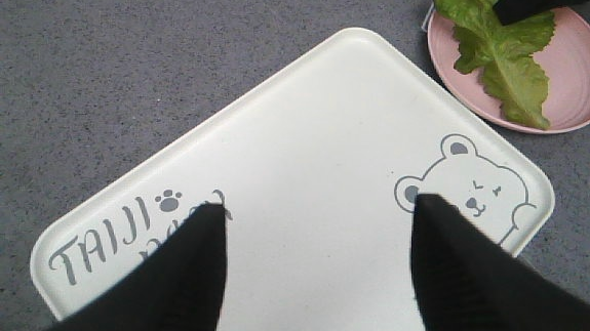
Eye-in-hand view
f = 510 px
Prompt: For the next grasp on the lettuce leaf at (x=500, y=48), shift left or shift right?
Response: Right.

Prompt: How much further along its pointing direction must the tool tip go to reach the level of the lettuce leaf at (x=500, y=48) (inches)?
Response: 15 inches.

